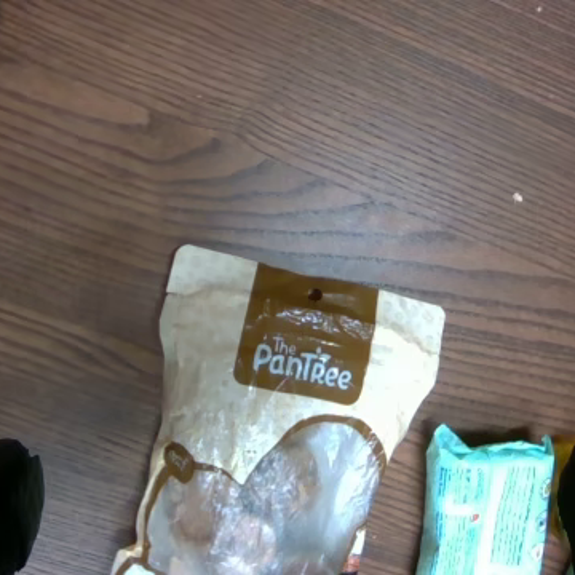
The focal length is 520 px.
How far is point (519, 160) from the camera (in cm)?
30.9
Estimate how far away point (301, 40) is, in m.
0.287
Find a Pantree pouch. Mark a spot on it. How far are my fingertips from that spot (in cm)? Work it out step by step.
Where the fingertips would meet: pixel (279, 472), depth ≈ 9.5 cm
Pantree pouch: pixel (302, 353), depth ≈ 27.0 cm
Forward = object depth - fingertip depth = 27.0 - 9.5 = 17.5 cm
Right of the fingertips ≈ 1.0 cm
Down from the fingertips ≈ 0.0 cm
Straight-line distance = sqrt(forward^2 + right^2 + down^2) = sqrt(17.5^2 + 1.0^2 + 0.0^2) = 17.5 cm
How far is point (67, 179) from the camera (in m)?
0.277
